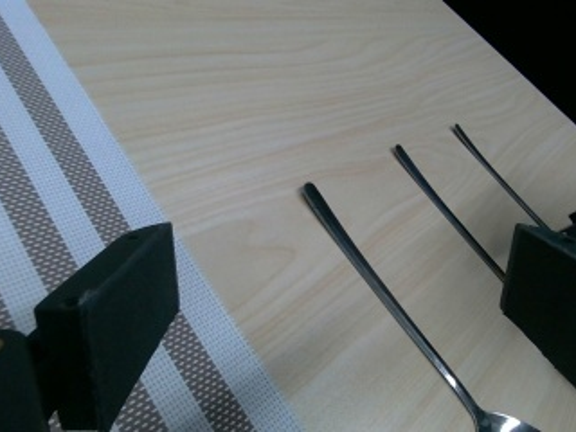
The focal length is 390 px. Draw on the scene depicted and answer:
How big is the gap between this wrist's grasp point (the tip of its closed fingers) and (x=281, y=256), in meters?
0.07

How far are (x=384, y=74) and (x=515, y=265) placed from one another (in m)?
0.27

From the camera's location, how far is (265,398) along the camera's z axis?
0.14 metres

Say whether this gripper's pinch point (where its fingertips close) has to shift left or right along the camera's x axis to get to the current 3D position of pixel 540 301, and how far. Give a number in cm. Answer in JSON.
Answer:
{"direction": "right", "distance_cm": 3.9}

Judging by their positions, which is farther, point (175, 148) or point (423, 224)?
point (423, 224)

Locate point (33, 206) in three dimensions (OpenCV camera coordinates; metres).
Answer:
(-0.093, -0.004, 0.147)

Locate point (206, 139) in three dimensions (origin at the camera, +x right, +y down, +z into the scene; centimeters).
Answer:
(-4.1, -3.9, 20.0)

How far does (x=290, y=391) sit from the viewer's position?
5.69 inches

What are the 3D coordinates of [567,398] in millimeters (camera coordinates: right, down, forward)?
(147, 96, 197)

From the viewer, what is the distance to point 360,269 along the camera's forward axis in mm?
191

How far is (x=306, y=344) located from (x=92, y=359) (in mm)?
107

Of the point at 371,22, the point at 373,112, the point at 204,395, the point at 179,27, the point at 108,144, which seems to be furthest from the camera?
the point at 371,22

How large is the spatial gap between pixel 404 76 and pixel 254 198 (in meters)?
0.22

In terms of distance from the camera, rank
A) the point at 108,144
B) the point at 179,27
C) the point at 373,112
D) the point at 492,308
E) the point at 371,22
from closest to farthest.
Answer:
the point at 108,144 < the point at 492,308 < the point at 179,27 < the point at 373,112 < the point at 371,22

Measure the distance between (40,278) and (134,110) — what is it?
93 mm

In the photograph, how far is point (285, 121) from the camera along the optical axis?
0.23 meters

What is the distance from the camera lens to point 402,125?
28.7 cm

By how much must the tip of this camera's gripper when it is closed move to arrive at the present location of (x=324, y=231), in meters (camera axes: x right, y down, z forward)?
(0.004, 0.000, 0.084)

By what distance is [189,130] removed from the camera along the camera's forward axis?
19.9cm

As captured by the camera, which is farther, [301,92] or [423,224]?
[301,92]

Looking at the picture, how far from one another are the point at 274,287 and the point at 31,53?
15.8 centimetres

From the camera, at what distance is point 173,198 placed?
0.566 feet

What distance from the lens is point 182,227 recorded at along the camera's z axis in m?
0.17

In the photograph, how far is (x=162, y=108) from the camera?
20.0 cm

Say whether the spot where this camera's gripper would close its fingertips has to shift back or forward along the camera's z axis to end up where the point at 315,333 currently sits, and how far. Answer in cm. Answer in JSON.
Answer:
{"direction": "forward", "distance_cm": 4.9}

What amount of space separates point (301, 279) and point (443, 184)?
145 mm

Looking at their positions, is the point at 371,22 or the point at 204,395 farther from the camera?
the point at 371,22
